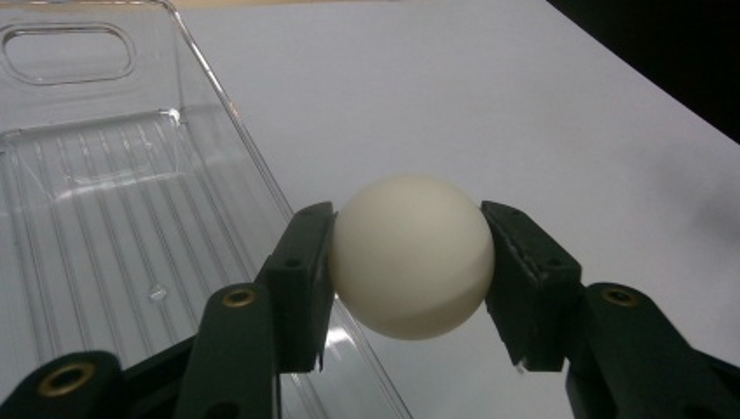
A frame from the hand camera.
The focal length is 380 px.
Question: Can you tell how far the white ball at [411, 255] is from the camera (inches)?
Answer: The estimated depth of the white ball at [411, 255] from the camera is 2.8 in.

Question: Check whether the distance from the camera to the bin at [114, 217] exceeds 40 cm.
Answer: No.

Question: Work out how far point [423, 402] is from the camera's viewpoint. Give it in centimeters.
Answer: In camera coordinates, point [423, 402] has a depth of 18.7 cm.

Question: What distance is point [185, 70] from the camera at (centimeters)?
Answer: Looking through the camera, point [185, 70] is about 20.7 cm away.

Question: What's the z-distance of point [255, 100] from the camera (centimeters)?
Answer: From where the picture was taken, point [255, 100] is about 27.6 cm away.

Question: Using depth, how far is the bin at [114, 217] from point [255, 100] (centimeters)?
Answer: Taking depth into account, the bin at [114, 217] and point [255, 100] are 12.6 cm apart.

